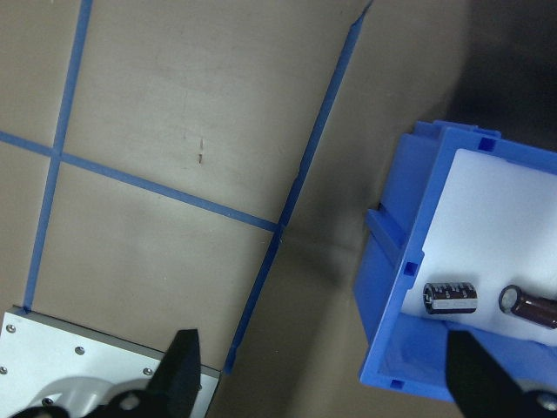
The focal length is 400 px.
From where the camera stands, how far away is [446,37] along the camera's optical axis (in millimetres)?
371

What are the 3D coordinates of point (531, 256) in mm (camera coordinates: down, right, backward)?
(47, 248, -400)

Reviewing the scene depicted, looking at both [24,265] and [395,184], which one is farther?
[24,265]

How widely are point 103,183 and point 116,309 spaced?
0.15 m

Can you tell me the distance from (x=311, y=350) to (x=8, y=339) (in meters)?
0.35

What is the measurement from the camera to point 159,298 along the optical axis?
0.45 meters

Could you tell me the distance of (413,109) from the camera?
0.39m

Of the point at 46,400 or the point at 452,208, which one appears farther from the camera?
the point at 46,400

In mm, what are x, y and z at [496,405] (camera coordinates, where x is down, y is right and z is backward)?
(51, 56, -105)

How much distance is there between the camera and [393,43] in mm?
373

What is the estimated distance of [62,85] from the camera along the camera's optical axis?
38.8 cm

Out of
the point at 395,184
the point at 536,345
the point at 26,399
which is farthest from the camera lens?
the point at 26,399

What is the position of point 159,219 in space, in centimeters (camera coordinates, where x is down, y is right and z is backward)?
(1.1, -12.9, -42.4)

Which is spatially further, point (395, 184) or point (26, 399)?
point (26, 399)

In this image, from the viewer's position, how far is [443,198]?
1.264 ft

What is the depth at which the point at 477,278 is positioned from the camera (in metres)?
0.41

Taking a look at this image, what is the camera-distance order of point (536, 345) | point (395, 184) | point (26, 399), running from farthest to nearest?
point (26, 399), point (536, 345), point (395, 184)

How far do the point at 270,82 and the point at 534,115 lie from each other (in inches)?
10.12

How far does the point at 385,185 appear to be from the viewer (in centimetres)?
40.4

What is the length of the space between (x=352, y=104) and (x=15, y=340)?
0.46 meters

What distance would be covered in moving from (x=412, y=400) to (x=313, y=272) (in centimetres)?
20.5

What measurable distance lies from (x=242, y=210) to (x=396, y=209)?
15.7 centimetres

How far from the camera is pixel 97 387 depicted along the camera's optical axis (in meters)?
0.45
